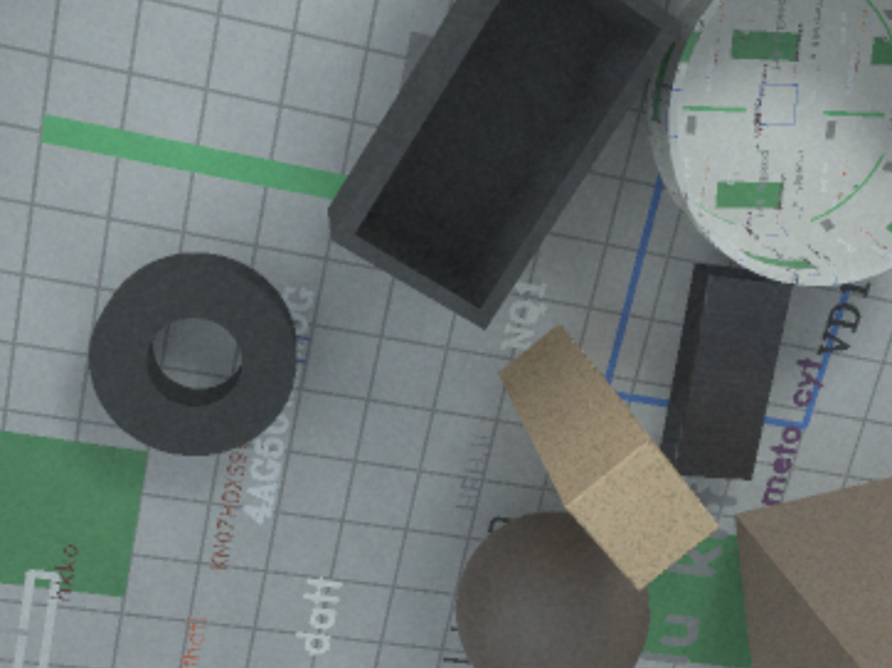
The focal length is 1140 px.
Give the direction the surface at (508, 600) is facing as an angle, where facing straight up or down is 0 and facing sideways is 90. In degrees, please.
51°.
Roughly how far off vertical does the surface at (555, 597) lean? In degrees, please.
52°.
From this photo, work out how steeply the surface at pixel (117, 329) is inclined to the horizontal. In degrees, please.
0°.
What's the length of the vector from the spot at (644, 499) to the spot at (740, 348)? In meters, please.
0.121 m.
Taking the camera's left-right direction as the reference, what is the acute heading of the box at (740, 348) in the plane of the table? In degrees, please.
83°.
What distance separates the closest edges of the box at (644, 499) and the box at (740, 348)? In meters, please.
0.022 m.
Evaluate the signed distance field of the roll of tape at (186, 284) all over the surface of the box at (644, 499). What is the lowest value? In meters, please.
0.075 m.
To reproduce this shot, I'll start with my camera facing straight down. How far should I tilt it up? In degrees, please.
18°.
